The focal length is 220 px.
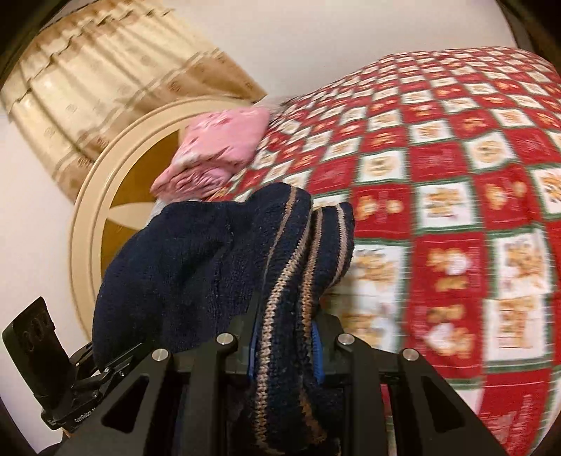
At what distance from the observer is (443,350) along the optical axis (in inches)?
5.14

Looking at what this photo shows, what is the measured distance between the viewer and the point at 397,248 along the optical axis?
0.224 metres

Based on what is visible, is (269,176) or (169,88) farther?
(169,88)

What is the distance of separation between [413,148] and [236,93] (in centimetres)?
144.2

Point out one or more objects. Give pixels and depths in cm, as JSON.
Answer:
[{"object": "folded pink quilt", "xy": [217, 151], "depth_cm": 69.8}, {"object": "headboard", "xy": [105, 196], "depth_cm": 72.8}]

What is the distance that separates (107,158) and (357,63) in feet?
5.849

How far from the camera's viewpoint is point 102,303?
0.122 m

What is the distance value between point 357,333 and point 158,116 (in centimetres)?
128.1

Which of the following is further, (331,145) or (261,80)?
(261,80)

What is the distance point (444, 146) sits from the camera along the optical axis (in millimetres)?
249

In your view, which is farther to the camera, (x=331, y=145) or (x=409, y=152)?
(x=331, y=145)

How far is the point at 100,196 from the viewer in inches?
27.96

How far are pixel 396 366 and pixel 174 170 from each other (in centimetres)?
90.2

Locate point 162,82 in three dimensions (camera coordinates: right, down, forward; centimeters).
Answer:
(-72.8, -96.3, 88.6)

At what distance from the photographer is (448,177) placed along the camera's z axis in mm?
221

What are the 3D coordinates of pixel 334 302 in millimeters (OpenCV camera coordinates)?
(58, 68, 232)

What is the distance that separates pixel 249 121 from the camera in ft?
2.816
